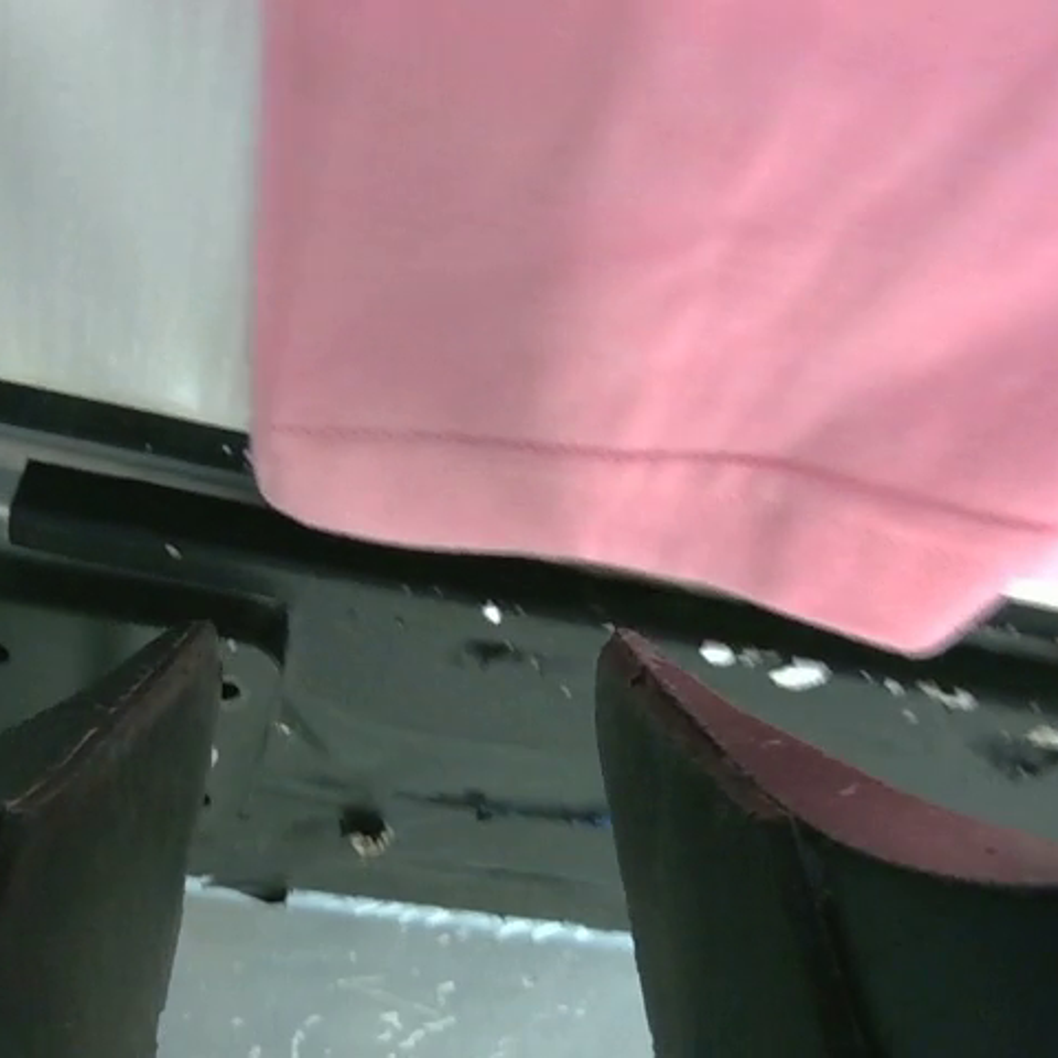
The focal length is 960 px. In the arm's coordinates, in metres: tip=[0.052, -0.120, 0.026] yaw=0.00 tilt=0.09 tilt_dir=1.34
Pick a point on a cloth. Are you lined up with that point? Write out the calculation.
Cloth: at (787, 298)
Going straight down, the gripper lands at: (395, 566)
Gap right in the image ~ 0.050 m
Gap up in the image ~ 0.054 m
Image right, in the arm's axes = (cos(yaw), sin(yaw)) = (cos(0.00), sin(0.00)) = (1.000, 0.000)
Image up, in the arm's axes = (-sin(yaw), cos(yaw)) = (0.000, 1.000)
Move = gap right * image right + gap up * image up = 0.050 * (1.000, 0.000) + 0.054 * (0.000, 1.000) = (0.050, 0.054) m
New position = tip + move = (0.052, -0.120) + (0.050, 0.054) = (0.102, -0.066) m
Length of the move = sqrt(0.050**2 + 0.054**2) = 0.074 m
Lined up (within 0.02 m)? 0.074 >= 0.02, so no
